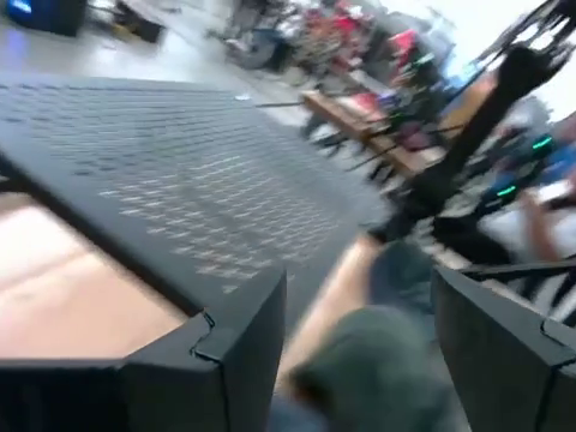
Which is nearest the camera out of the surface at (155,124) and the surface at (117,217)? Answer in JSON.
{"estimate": "surface at (117,217)"}
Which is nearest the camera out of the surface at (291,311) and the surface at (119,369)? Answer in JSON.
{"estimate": "surface at (119,369)"}
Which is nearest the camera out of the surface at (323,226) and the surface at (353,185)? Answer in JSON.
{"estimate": "surface at (323,226)"}
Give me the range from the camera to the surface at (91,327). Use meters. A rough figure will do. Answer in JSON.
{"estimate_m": 0.31}
